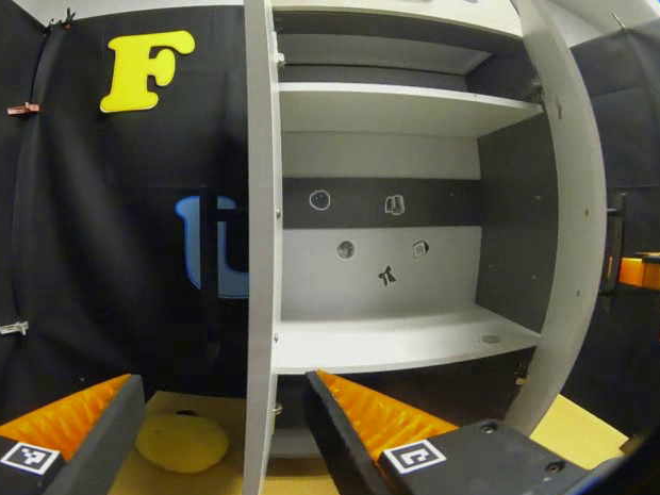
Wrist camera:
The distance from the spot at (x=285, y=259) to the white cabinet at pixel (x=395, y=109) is 408 mm.
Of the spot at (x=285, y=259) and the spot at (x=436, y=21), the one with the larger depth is the spot at (x=285, y=259).
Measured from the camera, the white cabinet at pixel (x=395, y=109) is 552 mm away.
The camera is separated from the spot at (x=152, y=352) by 888 mm.
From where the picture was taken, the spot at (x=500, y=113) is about 544 mm away.
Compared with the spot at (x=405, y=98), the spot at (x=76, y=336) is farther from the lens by 269 mm.
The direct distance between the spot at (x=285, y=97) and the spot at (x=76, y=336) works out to 927 mm.
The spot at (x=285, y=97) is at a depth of 476 mm.
